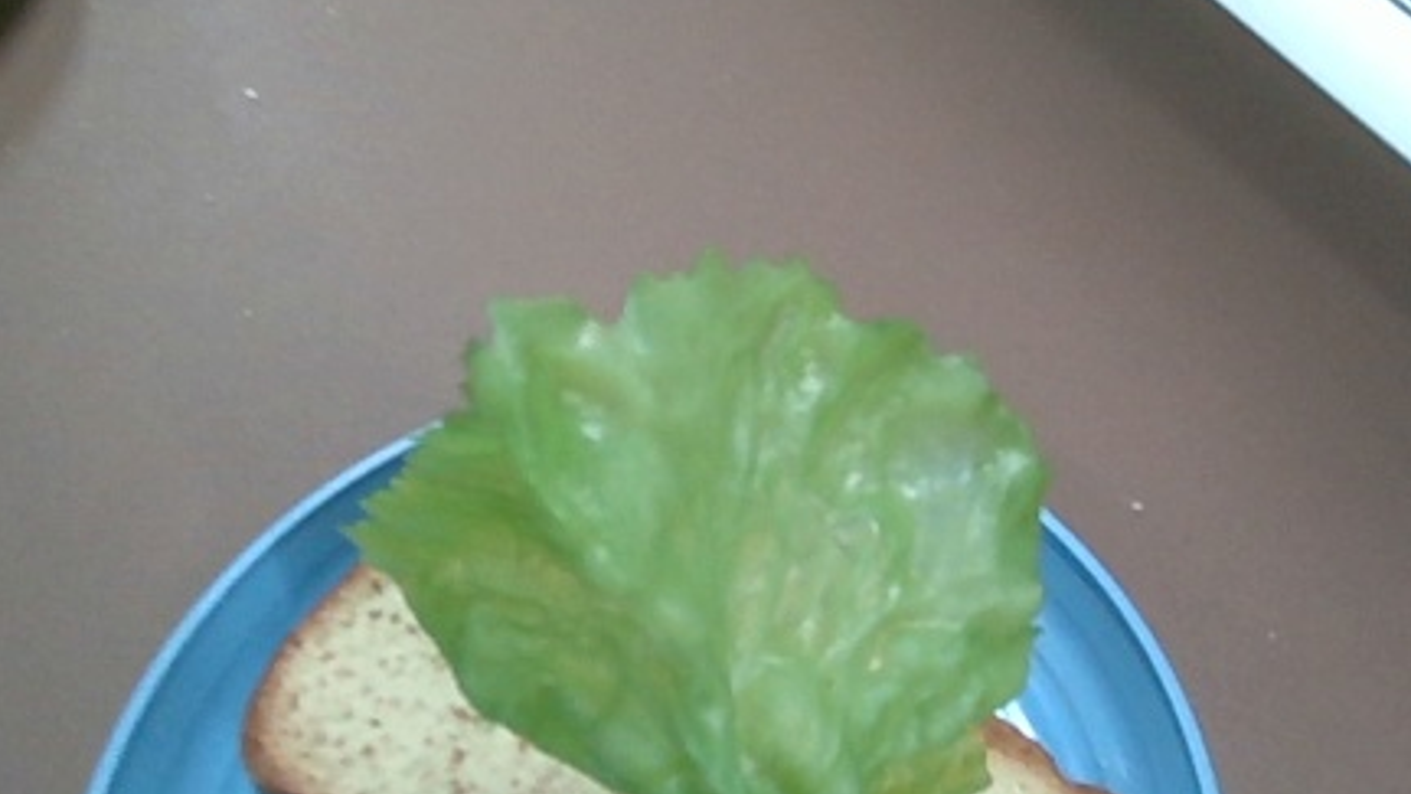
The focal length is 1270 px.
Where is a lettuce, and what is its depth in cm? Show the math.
Position in the image: (713, 540)
Endpoints: (468, 394), (980, 715)
Span in the image = sqrt((980 - 468)^2 + (715 - 394)^2) = 604 px
Actual span: about 7.3 cm
Depth = focal length * actual span / span in the image = 1270 * 7.3 / 604 = 15.3 cm
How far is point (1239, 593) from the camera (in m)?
0.294
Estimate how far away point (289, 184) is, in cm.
32.8
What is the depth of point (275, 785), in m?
0.215
